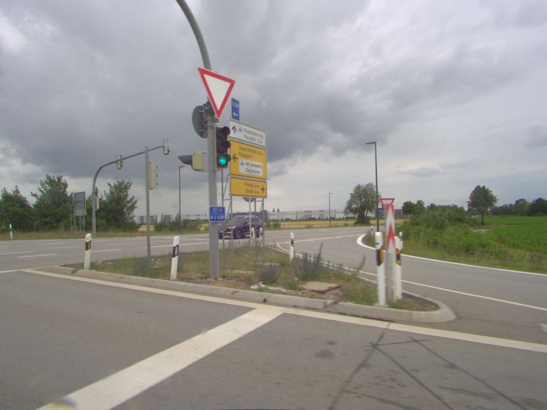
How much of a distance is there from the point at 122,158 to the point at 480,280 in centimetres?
2405

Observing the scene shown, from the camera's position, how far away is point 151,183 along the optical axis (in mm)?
11686

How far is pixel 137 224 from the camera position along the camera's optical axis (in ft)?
125

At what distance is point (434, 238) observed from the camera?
852 inches

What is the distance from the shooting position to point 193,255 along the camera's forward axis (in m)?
13.0

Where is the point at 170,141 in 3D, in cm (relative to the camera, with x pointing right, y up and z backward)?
(-719, 423, -2291)

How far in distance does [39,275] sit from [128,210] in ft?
101

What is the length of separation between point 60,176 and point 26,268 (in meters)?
33.8

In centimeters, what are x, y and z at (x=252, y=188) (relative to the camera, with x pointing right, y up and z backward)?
(-72, 53, -1109)

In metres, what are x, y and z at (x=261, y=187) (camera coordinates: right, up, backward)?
(-0.45, 0.58, -11.54)

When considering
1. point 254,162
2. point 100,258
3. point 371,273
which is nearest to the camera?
point 371,273

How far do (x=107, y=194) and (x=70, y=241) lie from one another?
54.9 feet

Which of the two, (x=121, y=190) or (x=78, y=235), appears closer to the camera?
(x=78, y=235)

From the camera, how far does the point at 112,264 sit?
9.83 meters

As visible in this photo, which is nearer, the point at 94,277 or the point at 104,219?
the point at 94,277

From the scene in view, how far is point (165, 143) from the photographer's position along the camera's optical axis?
75.2ft

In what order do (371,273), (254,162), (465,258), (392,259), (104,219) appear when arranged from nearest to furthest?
(392,259)
(371,273)
(254,162)
(465,258)
(104,219)

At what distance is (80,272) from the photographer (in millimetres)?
8670

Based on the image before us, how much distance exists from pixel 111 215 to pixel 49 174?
9.04 metres

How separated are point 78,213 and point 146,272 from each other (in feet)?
84.7

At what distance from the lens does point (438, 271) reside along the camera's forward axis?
10.3 m

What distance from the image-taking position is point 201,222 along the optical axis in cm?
4515
